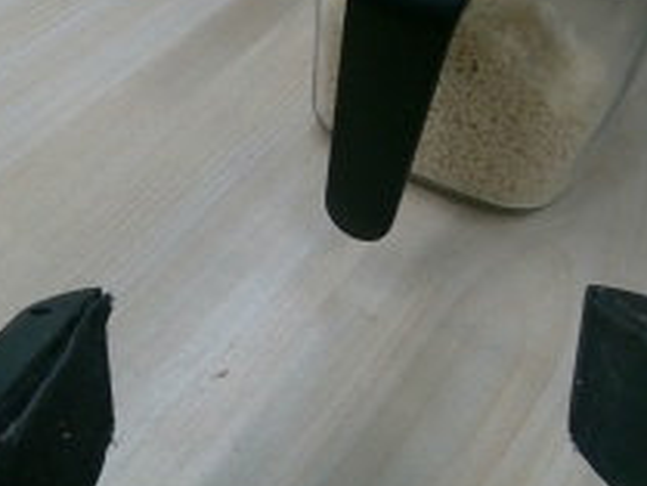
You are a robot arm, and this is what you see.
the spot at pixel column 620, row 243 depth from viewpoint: 17.1 centimeters
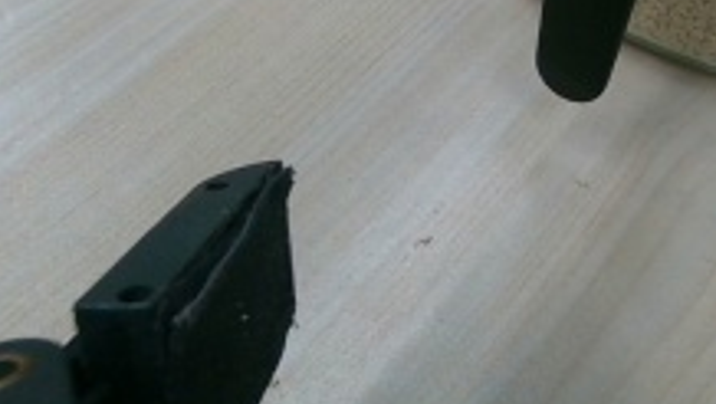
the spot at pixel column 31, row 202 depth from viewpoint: 16.7 centimeters
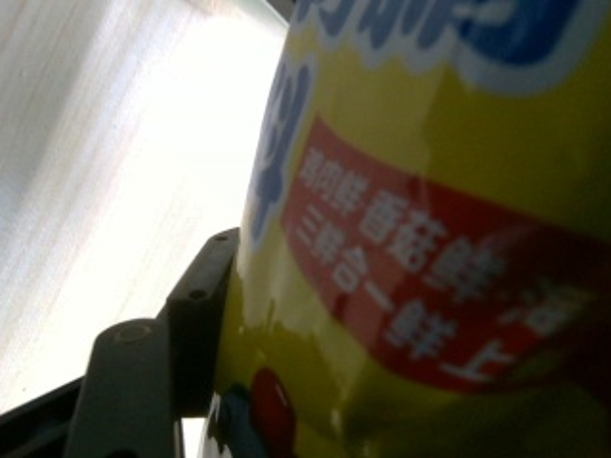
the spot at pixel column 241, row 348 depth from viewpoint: 7.8 centimeters
